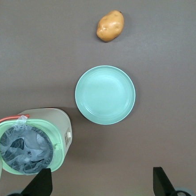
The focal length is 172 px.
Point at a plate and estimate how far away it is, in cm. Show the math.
Location: (105, 95)
Opposite edges: (83, 73), (126, 116)
Apparent span = √((126 - 83)² + (116 - 73)²) = 61 px
True span ≈ 20.0 cm
Depth = focal length × true span / apparent span = 172 × 20.0 / 61 = 56.4 cm
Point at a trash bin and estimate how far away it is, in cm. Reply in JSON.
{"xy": [33, 142], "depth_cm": 43.5}
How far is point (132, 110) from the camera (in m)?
0.605
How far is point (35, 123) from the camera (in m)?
0.433
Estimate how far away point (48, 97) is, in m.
0.589
